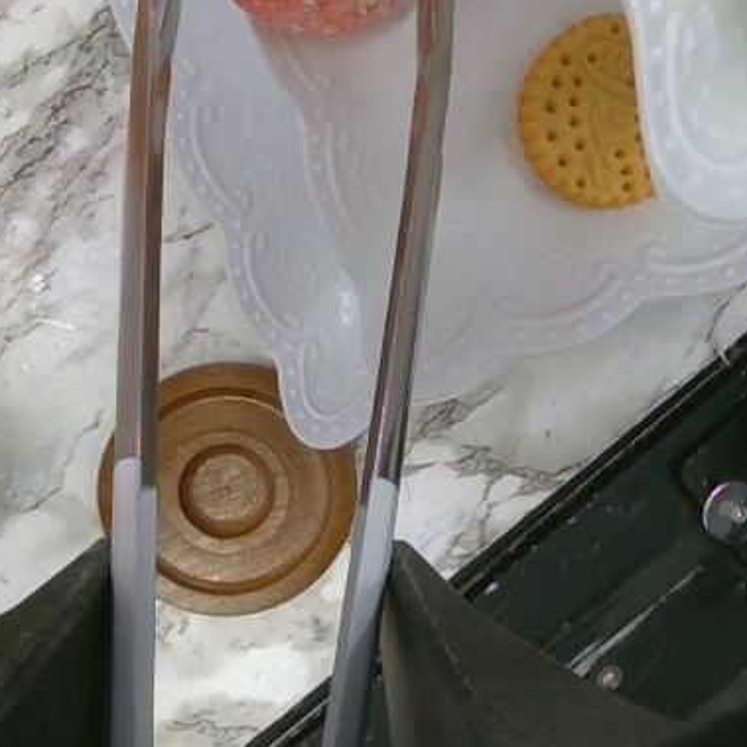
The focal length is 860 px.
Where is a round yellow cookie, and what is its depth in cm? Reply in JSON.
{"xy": [580, 123], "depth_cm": 21.5}
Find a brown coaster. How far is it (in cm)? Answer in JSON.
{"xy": [255, 491], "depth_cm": 36.6}
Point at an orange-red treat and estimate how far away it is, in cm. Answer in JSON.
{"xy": [359, 2], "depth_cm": 20.0}
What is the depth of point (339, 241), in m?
0.210
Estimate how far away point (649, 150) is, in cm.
9.4
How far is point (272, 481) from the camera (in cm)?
36.6
